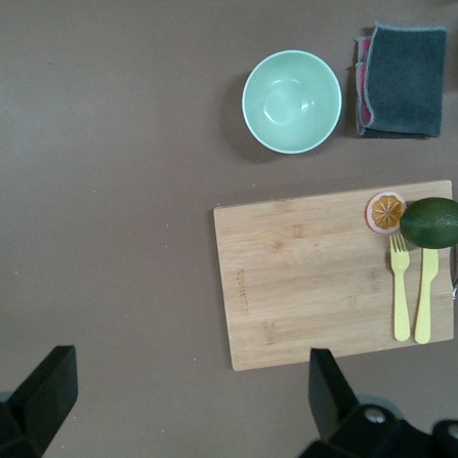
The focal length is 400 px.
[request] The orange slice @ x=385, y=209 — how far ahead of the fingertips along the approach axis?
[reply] 37.3 cm
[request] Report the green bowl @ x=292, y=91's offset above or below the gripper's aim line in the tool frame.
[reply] up 17.5 cm
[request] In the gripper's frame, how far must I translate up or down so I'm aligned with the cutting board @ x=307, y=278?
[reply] down 7.4 cm
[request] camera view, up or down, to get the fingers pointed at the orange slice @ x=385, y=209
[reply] up
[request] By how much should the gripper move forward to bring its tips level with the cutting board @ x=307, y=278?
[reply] 37.7 cm
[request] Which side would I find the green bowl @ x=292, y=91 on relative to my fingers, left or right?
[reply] right
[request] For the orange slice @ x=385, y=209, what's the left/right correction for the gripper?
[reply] right 23.4 cm
